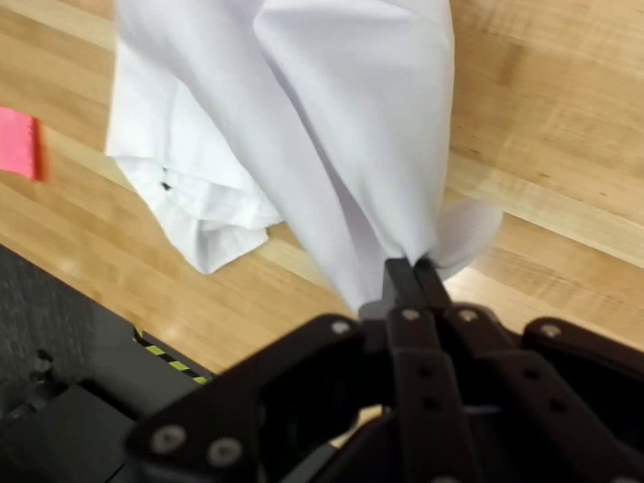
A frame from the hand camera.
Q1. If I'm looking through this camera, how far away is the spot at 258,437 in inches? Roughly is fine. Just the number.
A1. 3

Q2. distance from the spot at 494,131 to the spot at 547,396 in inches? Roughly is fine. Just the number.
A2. 11

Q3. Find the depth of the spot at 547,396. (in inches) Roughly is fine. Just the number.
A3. 4

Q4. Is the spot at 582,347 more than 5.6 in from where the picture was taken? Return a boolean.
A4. false

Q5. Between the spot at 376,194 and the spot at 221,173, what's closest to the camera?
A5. spot at 376,194

